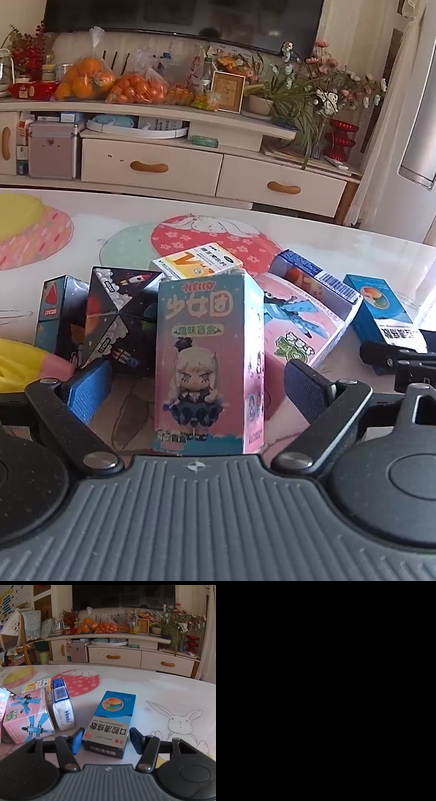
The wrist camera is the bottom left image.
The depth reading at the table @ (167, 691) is 242 millimetres.
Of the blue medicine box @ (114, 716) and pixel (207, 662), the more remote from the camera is pixel (207, 662).
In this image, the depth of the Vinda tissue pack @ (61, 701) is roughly 141 millimetres.
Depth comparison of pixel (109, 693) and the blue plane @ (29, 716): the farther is pixel (109, 693).
